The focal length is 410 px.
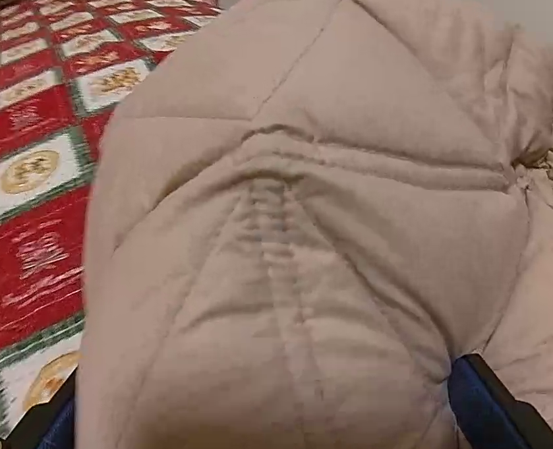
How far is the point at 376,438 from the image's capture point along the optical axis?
7.8cm

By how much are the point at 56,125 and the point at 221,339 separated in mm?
295

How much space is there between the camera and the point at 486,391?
0.08 metres

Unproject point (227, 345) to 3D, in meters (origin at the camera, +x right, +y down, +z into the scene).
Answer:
(-0.010, 0.024, 0.077)

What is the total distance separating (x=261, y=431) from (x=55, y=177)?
0.24 m

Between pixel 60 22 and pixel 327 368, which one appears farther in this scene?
pixel 60 22

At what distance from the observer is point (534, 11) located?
77.1cm

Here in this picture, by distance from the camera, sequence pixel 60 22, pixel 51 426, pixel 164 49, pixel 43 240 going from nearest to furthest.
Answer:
pixel 51 426, pixel 43 240, pixel 164 49, pixel 60 22

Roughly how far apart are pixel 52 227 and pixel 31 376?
96 mm

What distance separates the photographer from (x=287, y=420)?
7.3cm

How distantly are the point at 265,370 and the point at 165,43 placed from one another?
1.438 ft

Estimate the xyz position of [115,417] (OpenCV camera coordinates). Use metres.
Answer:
(-0.033, 0.039, 0.071)

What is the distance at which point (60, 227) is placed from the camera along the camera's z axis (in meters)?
0.21

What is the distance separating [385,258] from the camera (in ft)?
0.32

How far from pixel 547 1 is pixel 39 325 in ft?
3.75

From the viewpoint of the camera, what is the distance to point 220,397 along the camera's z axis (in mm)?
72

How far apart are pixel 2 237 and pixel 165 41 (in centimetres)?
31.3

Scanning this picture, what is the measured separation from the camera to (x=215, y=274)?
3.31 inches

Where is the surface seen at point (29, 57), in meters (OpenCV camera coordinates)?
(-0.329, -0.228, 0.436)

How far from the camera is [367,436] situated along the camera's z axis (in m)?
0.08

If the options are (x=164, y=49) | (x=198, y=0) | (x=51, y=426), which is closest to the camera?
(x=51, y=426)

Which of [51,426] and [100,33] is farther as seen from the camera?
[100,33]

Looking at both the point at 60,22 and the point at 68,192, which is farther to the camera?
the point at 60,22
